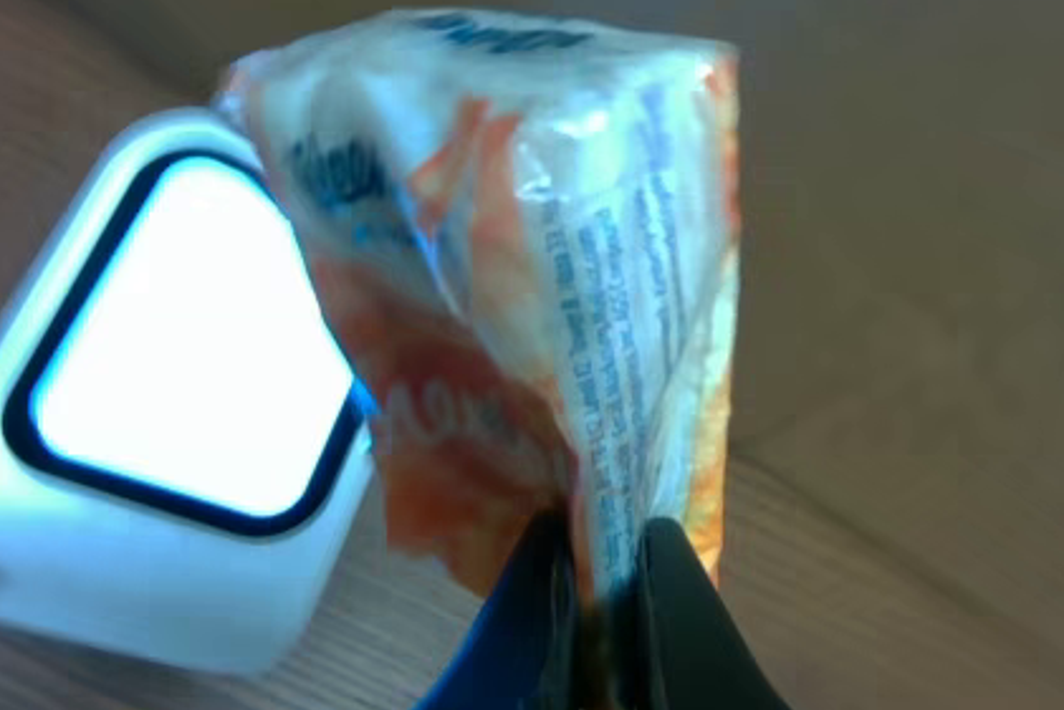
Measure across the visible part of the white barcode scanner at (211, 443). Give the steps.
Physical size: about 9.0 cm
Endpoints: (3, 316), (346, 525)
Apparent size = sqrt((346 - 3)^2 + (525 - 316)^2) = 402 px
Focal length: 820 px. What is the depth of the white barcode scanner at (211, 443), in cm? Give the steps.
Depth = focal length * physical size / apparent size = 820 * 9.0 / 402 = 18.4 cm
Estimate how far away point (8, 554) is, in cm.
17.8
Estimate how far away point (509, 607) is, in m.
0.07
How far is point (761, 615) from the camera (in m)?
0.32
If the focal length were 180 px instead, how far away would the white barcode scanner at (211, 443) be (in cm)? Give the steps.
Depth = focal length * physical size / apparent size = 180 * 9.0 / 402 = 4.0 cm
